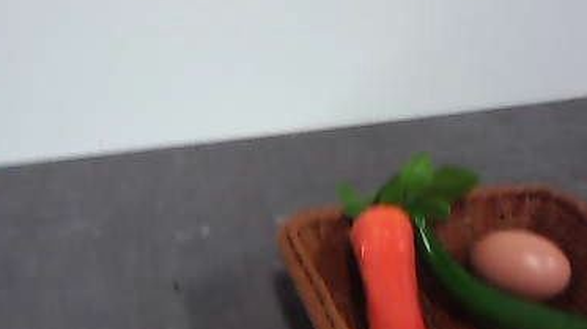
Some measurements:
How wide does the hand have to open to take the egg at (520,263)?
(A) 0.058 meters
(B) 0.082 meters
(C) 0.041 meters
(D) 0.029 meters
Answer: (C) 0.041 meters
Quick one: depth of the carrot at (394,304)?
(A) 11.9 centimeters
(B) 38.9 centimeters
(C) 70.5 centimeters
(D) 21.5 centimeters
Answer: (B) 38.9 centimeters
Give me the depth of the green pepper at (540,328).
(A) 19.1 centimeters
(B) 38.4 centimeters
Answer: (B) 38.4 centimeters
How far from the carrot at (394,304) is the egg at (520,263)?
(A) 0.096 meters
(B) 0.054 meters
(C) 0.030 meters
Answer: (A) 0.096 meters
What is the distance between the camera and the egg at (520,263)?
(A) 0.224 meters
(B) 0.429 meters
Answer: (B) 0.429 meters
